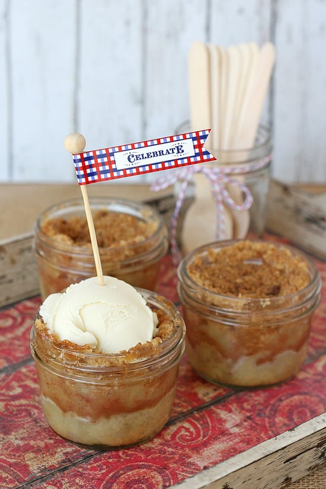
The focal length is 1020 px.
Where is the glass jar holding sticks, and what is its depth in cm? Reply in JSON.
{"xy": [221, 195], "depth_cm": 79.1}
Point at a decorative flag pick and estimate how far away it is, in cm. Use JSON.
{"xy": [132, 165], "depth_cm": 61.6}
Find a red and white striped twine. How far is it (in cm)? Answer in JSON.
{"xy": [217, 191], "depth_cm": 79.0}
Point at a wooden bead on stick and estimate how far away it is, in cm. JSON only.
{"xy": [76, 149], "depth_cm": 60.8}
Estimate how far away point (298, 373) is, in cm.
69.9
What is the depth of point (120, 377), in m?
0.602
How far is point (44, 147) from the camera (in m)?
1.010
